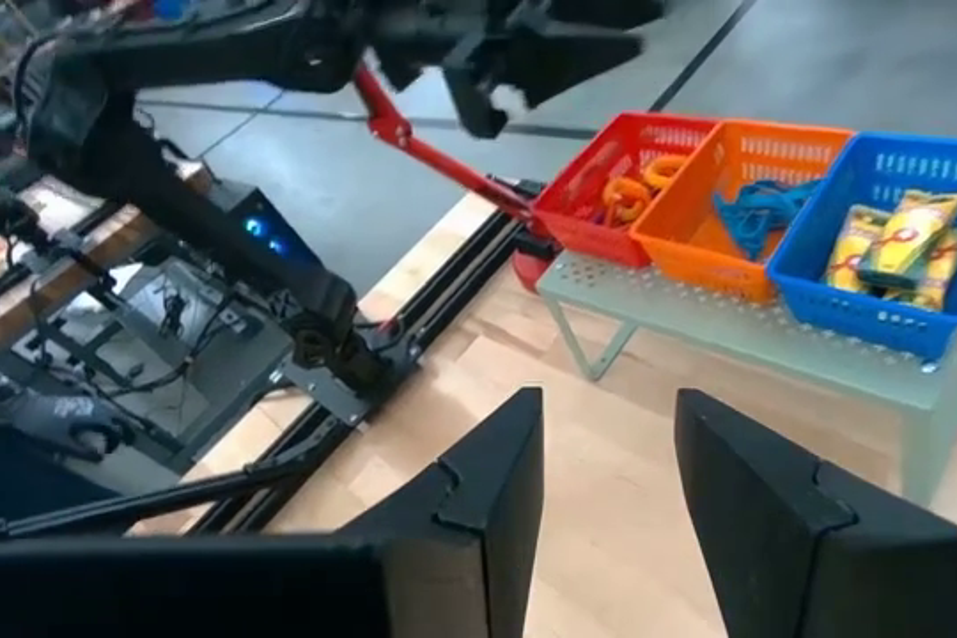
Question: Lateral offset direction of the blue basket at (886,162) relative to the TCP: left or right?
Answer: Right.

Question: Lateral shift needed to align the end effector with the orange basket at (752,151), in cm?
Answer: Right by 15.1 cm.

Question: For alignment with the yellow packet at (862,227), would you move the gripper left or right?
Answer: Right.

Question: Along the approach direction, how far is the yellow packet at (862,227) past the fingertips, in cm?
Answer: Approximately 30.4 cm.

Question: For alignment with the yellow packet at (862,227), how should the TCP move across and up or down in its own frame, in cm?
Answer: Right by 19.9 cm and down by 2.7 cm.

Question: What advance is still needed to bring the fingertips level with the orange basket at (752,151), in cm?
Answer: Approximately 41.6 cm.

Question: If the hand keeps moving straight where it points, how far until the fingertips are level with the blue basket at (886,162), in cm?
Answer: Approximately 33.5 cm.

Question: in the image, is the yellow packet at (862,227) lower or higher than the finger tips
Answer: Higher.

